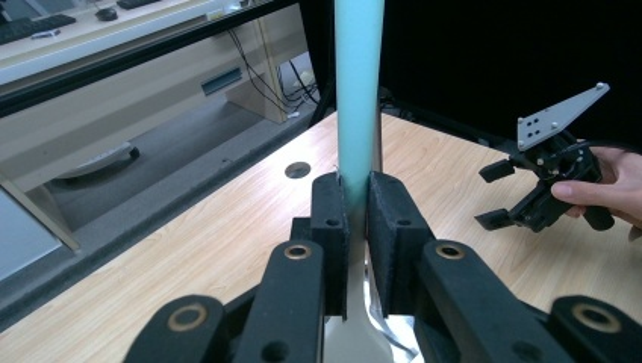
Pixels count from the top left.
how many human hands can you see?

just one

does the spot at pixel (88, 279) sit closer to the lens than the spot at pixel (500, 108) does

Yes.

Check: the spot at pixel (93, 242) nearer than 190 centimeters to camera?

Yes.

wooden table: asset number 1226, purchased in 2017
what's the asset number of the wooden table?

the wooden table's asset number is 1226.

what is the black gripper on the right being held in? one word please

hand

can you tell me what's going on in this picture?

black gripper jaws are holding an upright object with a light teal upper part over a light wooden table, while a hand on the right holds another black gripper with a metal plate on it.

distance from camera to the teal handle at (356, 99)? Roughly is fine.

8 centimeters.

